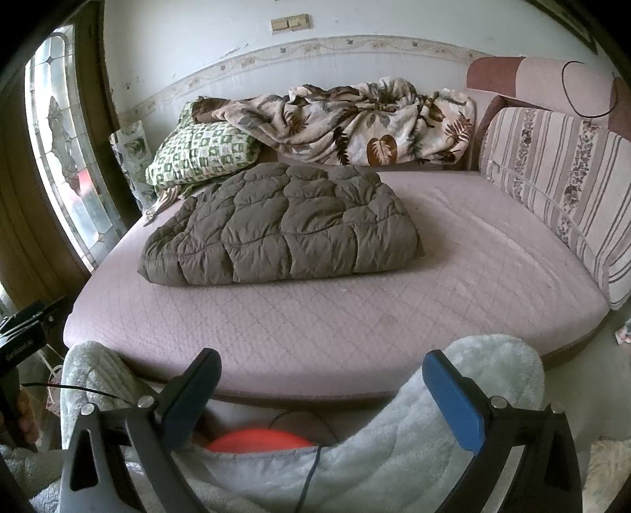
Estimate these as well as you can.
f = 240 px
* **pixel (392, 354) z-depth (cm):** 29.2
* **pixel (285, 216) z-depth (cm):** 37.0
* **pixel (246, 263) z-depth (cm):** 35.6
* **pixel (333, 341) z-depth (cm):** 31.4
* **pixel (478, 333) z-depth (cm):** 28.0
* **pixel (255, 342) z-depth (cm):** 32.6
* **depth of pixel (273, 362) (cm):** 30.7
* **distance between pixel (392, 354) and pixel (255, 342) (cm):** 18.7
